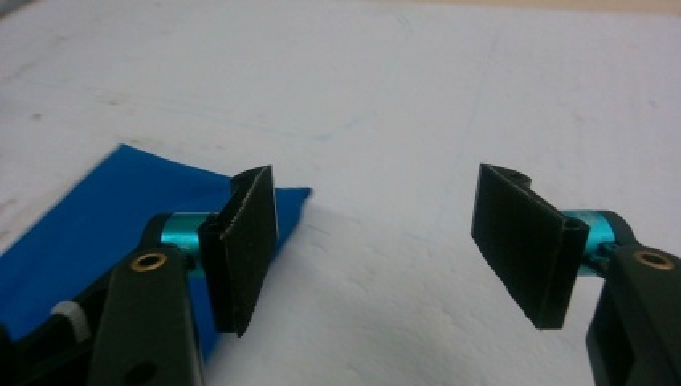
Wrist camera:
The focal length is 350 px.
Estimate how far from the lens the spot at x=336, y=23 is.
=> 33.7 centimeters, roughly.
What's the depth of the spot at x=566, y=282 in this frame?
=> Depth: 7.4 centimeters.
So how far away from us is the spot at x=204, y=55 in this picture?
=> Looks like 34.0 centimeters.
